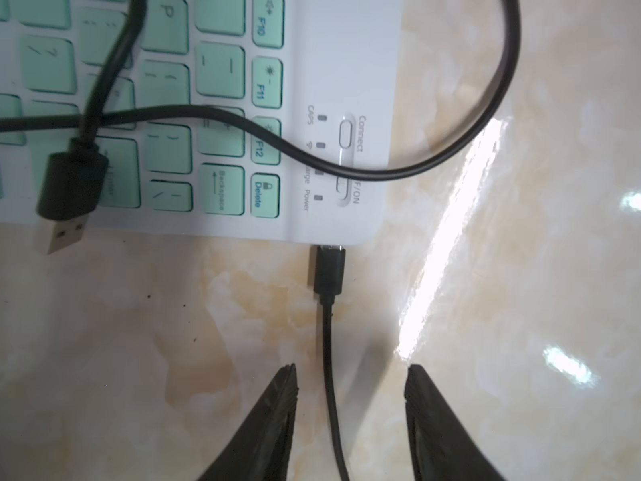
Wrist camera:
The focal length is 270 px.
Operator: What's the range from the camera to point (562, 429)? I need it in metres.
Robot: roughly 0.115 metres
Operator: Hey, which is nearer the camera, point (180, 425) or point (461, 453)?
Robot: point (461, 453)
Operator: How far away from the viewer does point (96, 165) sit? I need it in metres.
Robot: roughly 0.090 metres
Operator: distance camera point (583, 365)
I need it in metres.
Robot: roughly 0.108 metres
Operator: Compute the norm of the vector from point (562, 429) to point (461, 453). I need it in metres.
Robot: roughly 0.104 metres
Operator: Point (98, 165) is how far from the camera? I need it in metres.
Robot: roughly 0.091 metres
